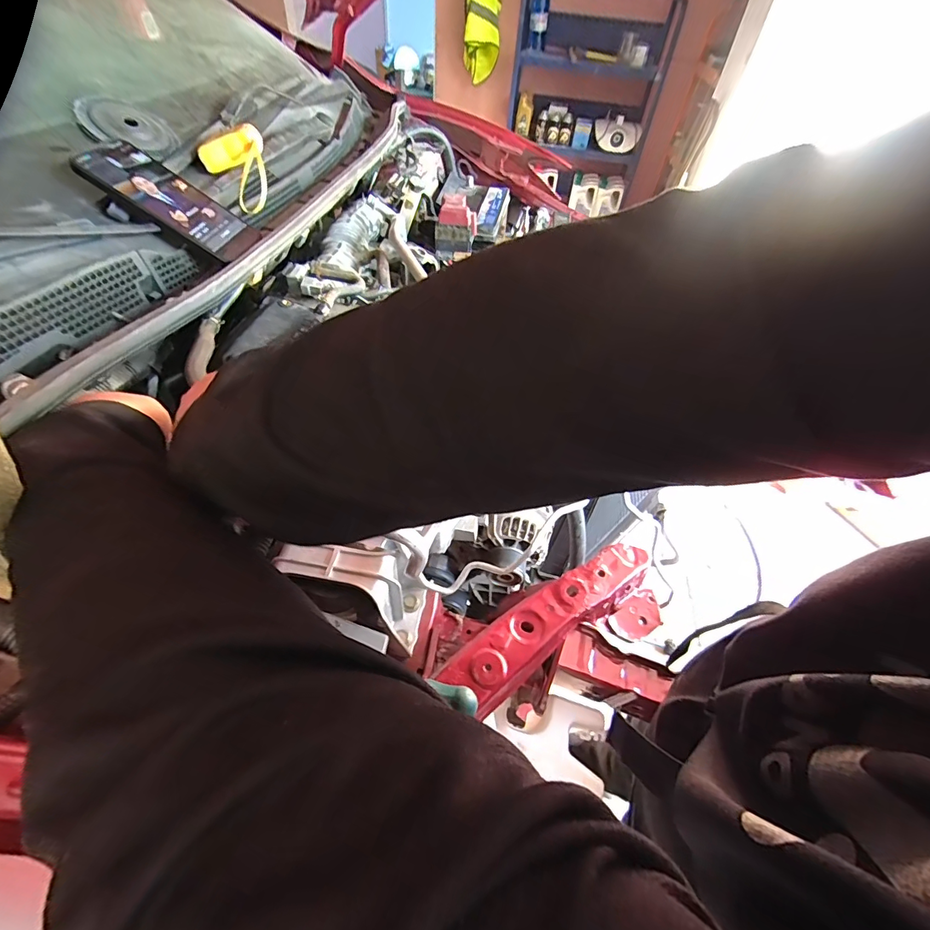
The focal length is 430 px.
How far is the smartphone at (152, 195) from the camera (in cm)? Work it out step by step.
Edge pixels: (87, 151), (241, 254)
True size parallel to the image plane ≈ 20.0 cm
Size in the image = √((241 − 87)² + (254 − 151)²) = 185 px
Distance = focal length × true size ÷ size in the image = 430 × 20.0 ÷ 185 = 46.5 cm
